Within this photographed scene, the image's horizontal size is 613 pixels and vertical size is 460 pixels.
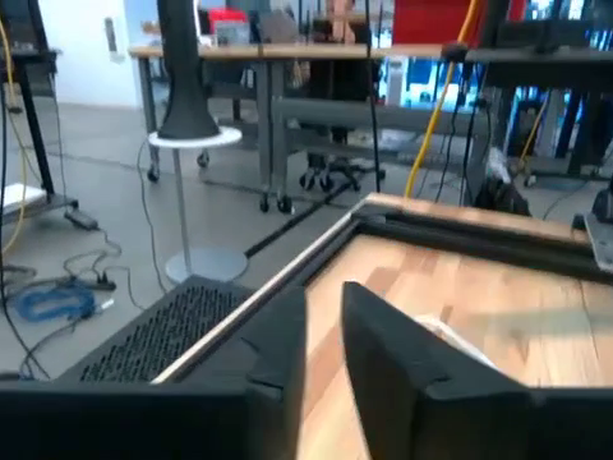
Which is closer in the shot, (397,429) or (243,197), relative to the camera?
(397,429)

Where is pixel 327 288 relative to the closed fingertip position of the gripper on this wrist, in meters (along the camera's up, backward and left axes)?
(-0.043, -0.342, -0.018)

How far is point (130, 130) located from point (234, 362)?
5.037m

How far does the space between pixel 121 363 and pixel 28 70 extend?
235.0cm

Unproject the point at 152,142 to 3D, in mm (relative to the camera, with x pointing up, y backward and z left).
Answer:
(346, -1611, 610)

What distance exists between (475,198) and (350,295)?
1.950m

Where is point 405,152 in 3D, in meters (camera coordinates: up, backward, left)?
(0.382, -2.079, -0.487)

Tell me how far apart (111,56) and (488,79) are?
18.087ft

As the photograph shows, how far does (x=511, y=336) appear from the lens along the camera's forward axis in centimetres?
38.3

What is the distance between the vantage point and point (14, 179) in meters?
2.662

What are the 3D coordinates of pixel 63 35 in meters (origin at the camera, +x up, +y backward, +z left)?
(2.467, -5.073, 3.082)

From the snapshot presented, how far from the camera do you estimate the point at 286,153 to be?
2.671 metres

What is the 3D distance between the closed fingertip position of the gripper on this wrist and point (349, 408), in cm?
22.4

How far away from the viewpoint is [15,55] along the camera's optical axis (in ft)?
6.470

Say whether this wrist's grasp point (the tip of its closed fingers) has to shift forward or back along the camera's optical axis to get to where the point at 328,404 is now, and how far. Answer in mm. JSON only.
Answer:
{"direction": "forward", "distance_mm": 195}

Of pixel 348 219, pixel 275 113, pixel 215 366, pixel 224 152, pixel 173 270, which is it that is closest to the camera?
pixel 215 366

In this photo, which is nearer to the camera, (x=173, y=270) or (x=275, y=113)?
(x=173, y=270)

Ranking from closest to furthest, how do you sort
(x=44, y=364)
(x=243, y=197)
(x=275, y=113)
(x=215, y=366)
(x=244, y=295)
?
(x=215, y=366), (x=244, y=295), (x=44, y=364), (x=275, y=113), (x=243, y=197)

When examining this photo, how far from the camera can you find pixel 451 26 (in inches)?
64.54

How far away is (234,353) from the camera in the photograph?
6.7 cm

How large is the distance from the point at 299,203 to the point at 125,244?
114.7cm

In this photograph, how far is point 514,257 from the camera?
0.504 metres

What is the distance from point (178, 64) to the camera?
1586 mm

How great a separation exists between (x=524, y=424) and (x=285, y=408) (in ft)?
0.111

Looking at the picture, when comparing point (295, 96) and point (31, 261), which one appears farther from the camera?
point (295, 96)

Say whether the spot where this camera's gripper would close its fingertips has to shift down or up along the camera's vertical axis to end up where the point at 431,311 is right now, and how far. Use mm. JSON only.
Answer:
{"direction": "down", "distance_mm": 61}

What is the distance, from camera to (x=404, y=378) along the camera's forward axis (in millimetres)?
65
